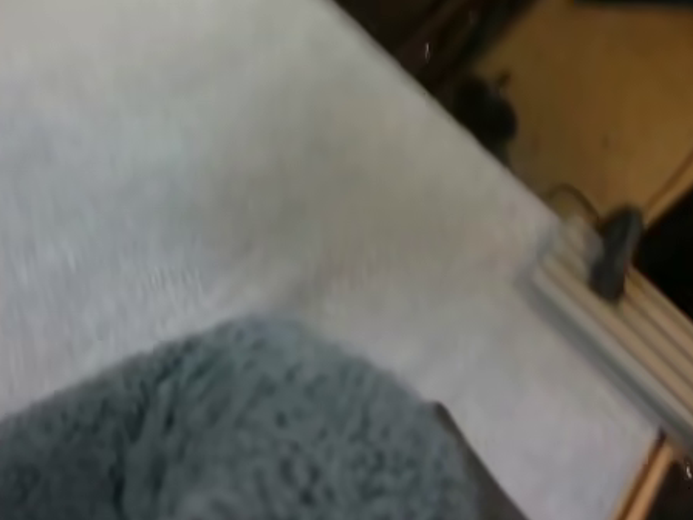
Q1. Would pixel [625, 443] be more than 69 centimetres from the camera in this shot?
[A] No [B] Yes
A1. [A]

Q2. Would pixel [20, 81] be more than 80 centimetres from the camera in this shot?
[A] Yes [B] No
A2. [B]

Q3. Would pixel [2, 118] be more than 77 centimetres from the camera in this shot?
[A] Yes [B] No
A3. [B]

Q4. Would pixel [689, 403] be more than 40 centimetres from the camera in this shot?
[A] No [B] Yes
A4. [B]

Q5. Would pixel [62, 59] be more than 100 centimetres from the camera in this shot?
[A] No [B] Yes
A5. [A]

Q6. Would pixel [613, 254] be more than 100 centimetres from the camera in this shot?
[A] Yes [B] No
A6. [B]

